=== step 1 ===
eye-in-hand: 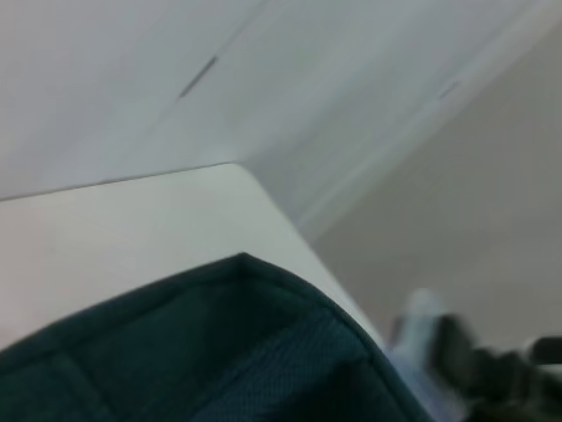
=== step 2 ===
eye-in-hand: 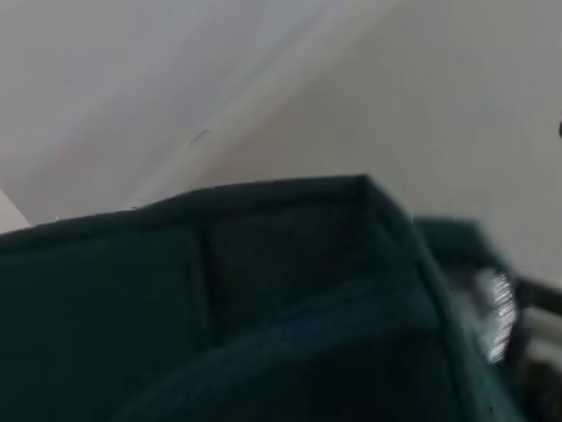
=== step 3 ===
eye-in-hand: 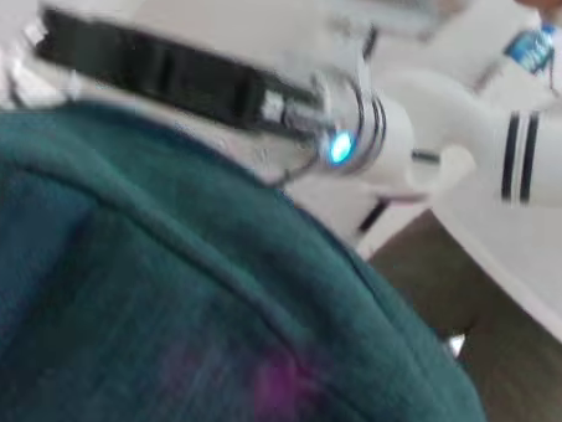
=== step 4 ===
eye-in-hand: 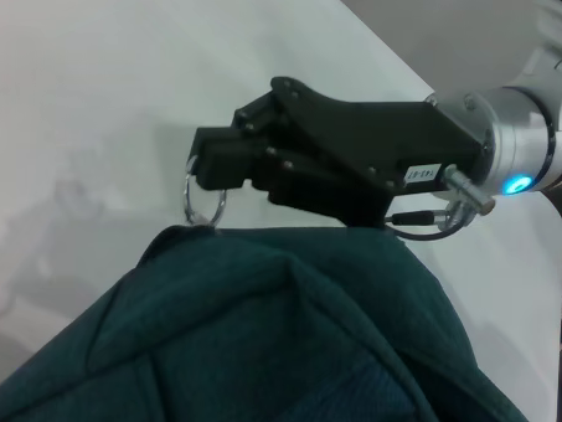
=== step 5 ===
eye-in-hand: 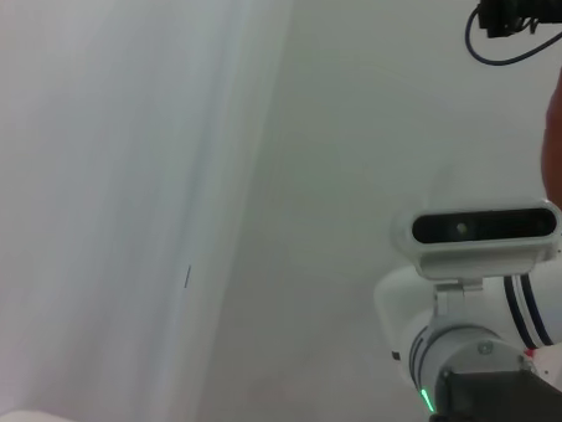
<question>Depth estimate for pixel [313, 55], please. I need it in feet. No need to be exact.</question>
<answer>6 feet</answer>
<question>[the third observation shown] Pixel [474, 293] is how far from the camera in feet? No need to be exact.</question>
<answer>3 feet</answer>
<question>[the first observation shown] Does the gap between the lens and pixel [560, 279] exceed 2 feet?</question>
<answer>Yes</answer>
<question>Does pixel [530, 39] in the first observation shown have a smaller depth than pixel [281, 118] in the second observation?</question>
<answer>Yes</answer>
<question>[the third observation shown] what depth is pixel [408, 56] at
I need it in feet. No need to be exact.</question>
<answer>5 feet</answer>
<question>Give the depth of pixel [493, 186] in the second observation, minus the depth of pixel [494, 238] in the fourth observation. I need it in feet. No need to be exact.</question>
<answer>3 feet</answer>
